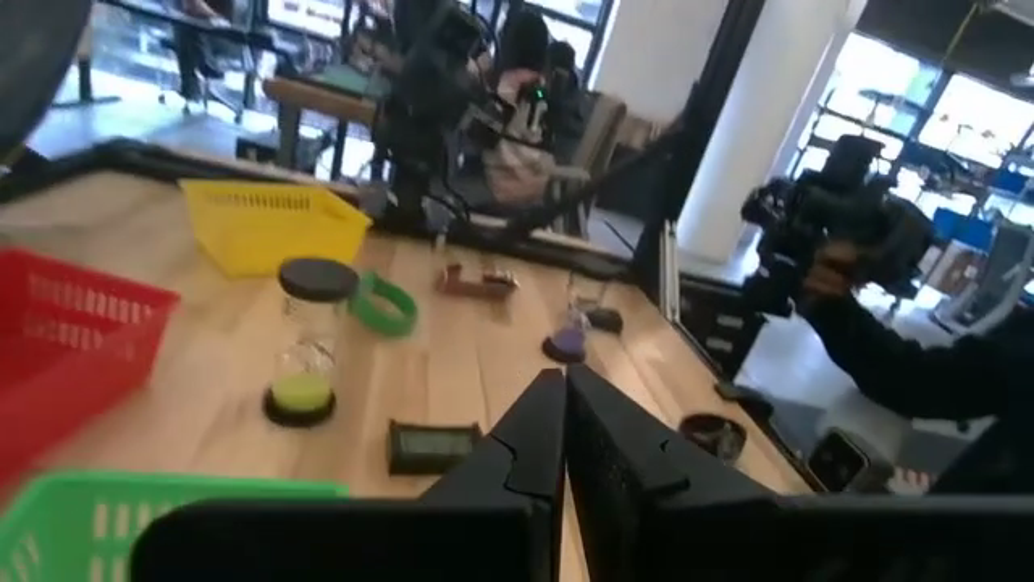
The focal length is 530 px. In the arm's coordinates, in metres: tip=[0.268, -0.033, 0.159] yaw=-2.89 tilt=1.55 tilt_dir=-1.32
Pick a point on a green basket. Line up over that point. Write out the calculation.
Green basket: at (76, 518)
Spot straight below the gripper: below the picture
Gap right in the picture: about -0.148 m
Gap up in the picture: about 0.058 m
Picture right, in the arm's axes = (cos(yaw), sin(yaw)) = (cos(-2.89), sin(-2.89)) = (-0.969, -0.249)
Picture up, in the arm's axes = (-sin(yaw), cos(yaw)) = (0.249, -0.969)
Move = gap right * picture right + gap up * picture up = -0.148 * (-0.969, -0.249) + 0.058 * (0.249, -0.969) = (0.158, -0.019) m
Target = tip + move = (0.268, -0.033) + (0.158, -0.019) = (0.426, -0.052) m
Distance to move = sqrt(0.158^2 + (-0.019)^2) = 0.159 m
Already lined up (within 0.02 m)? 0.159 >= 0.02, so no
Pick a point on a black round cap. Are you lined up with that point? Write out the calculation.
Black round cap: at (317, 280)
Spot straight below the gripper: below the picture
Gap right in the picture: about -0.112 m
Gap up in the picture: about 0.190 m
Picture right, in the arm's axes = (cos(yaw), sin(yaw)) = (cos(-2.89), sin(-2.89)) = (-0.969, -0.249)
Picture up, in the arm's axes = (-sin(yaw), cos(yaw)) = (0.249, -0.969)
Move = gap right * picture right + gap up * picture up = -0.112 * (-0.969, -0.249) + 0.190 * (0.249, -0.969) = (0.156, -0.156) m
Target = tip + move = (0.268, -0.033) + (0.156, -0.156) = (0.424, -0.189) m
Distance to move = sqrt(0.156^2 + (-0.156)^2) = 0.221 m
Lined up (within 0.02 m)? 0.221 >= 0.02, so no
